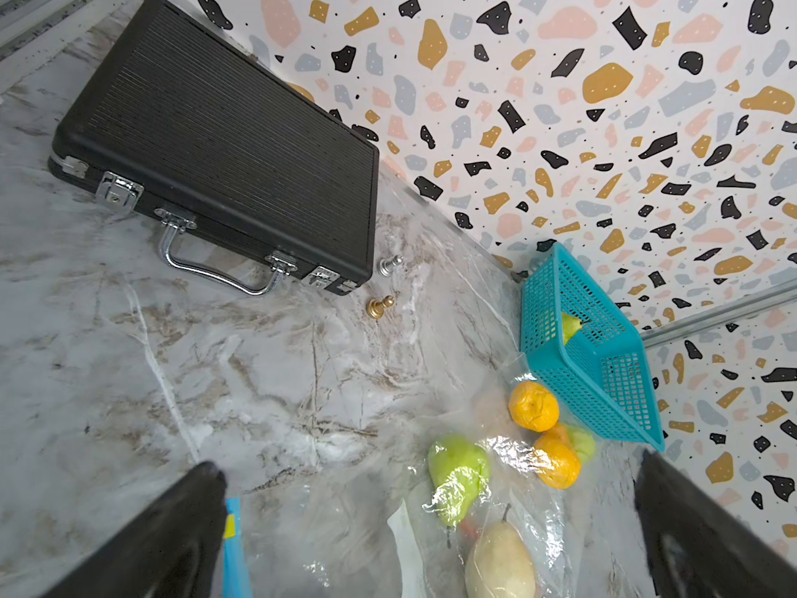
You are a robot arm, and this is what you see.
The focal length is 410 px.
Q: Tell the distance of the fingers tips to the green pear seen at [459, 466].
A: About 41 centimetres.
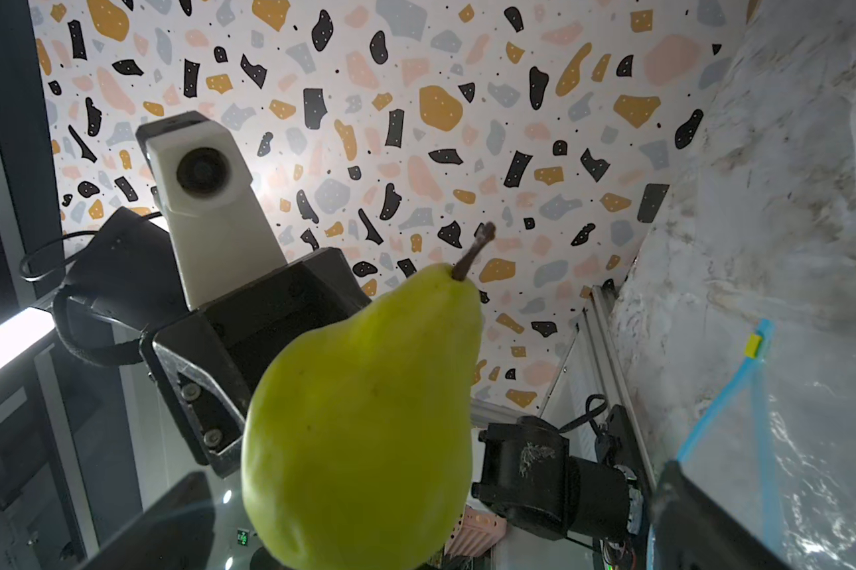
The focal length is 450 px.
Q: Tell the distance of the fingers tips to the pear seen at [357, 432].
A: About 2 centimetres.
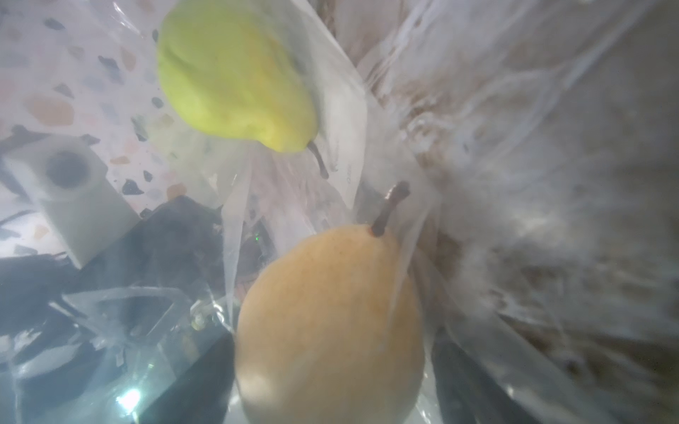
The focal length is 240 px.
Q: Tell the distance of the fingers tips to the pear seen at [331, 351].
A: About 3 centimetres.
